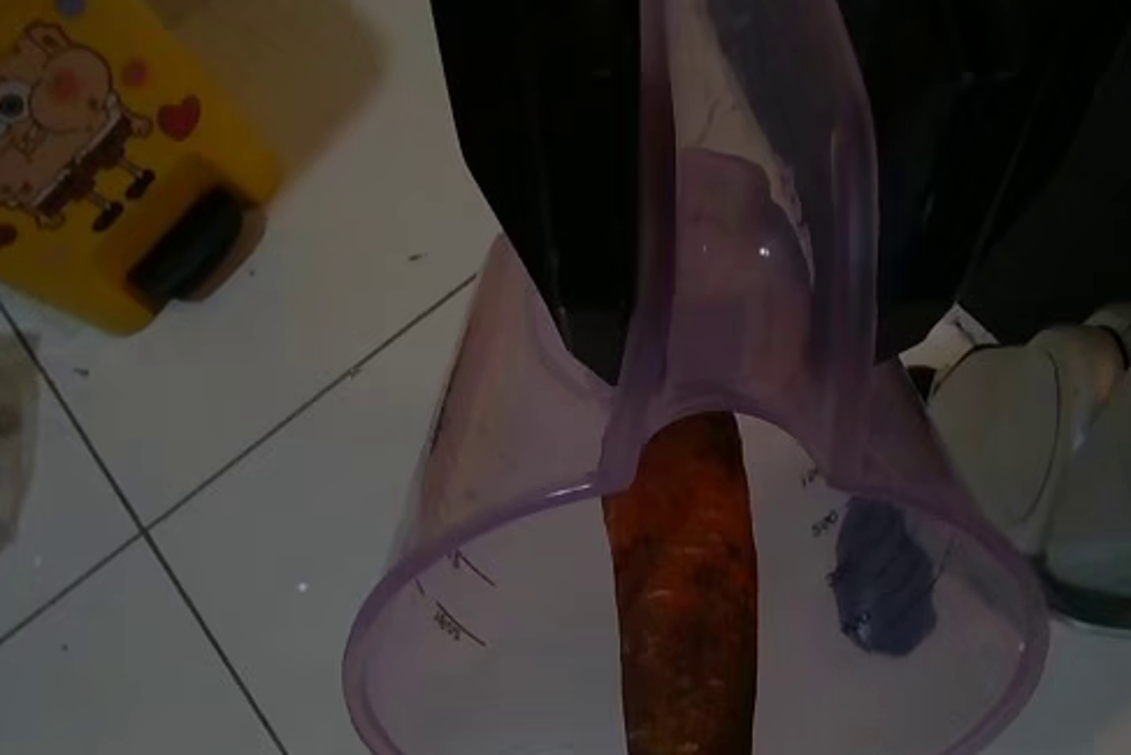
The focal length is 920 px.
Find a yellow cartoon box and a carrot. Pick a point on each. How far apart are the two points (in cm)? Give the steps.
Yellow cartoon box: pixel (77, 161), depth ≈ 54.8 cm
Carrot: pixel (681, 537), depth ≈ 10.7 cm
Gap across the image ≈ 40.4 cm
Depth gap = 54.8 - 10.7 = 44.1 cm
Straight-line distance = √(gap across the image² + depth gap²) = √(40.4² + 44.1²) = 59.8 cm
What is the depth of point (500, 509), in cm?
9.8
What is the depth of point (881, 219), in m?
0.078
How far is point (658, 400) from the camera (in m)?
0.089
